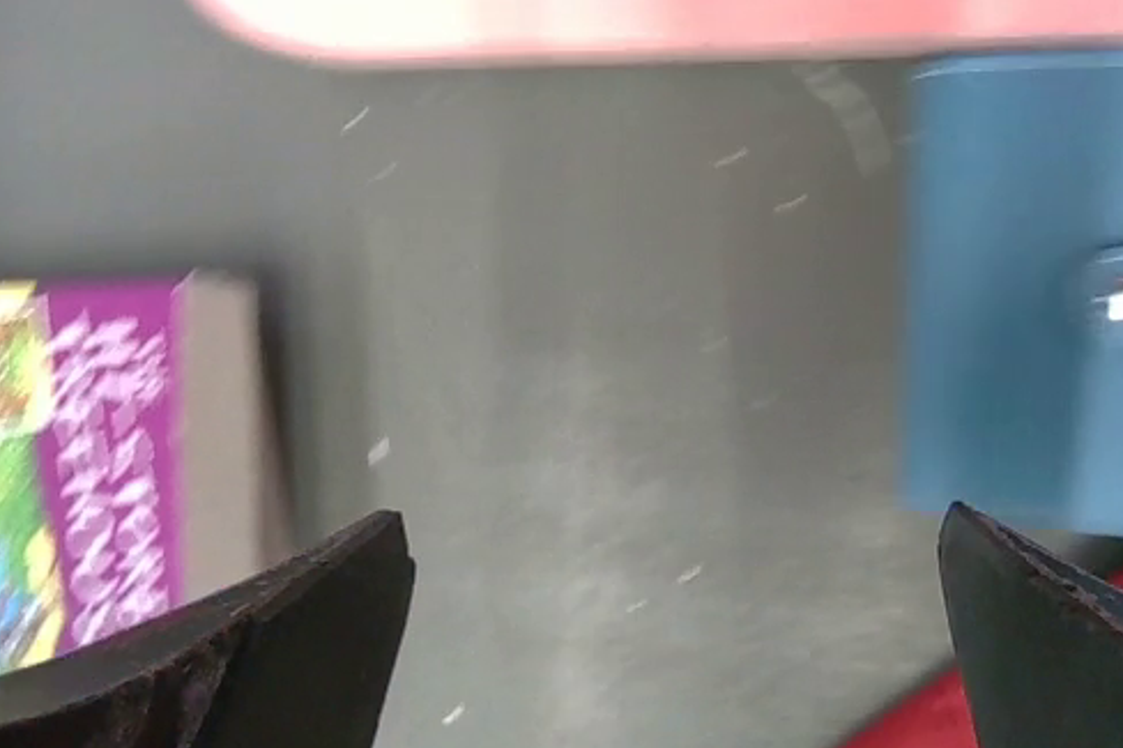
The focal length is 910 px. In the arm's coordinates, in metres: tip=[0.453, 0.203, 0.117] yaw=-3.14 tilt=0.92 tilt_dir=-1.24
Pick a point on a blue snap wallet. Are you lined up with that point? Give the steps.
Blue snap wallet: at (1103, 341)
Going straight down, the gripper lands at: (822, 477)
Offset right in the image ≈ 0.066 m
Offset up in the image ≈ 0.034 m
Image right, in the arm's axes = (cos(yaw), sin(yaw)) = (cos(-3.14), sin(-3.14)) = (-1.000, -0.002)
Image up, in the arm's axes = (-sin(yaw), cos(yaw)) = (0.002, -1.000)
Move = offset right × image right + offset up × image up = 0.066 × (-1.000, -0.002) + 0.034 × (0.002, -1.000) = (-0.066, -0.034) m
Target = tip + move = (0.453, 0.203) + (-0.066, -0.034) = (0.387, 0.169) m
Length of the move = √((-0.066)² + (-0.034)²) = 0.074 m
Lined up (within 0.02 m)? 0.074 ≥ 0.02, so no
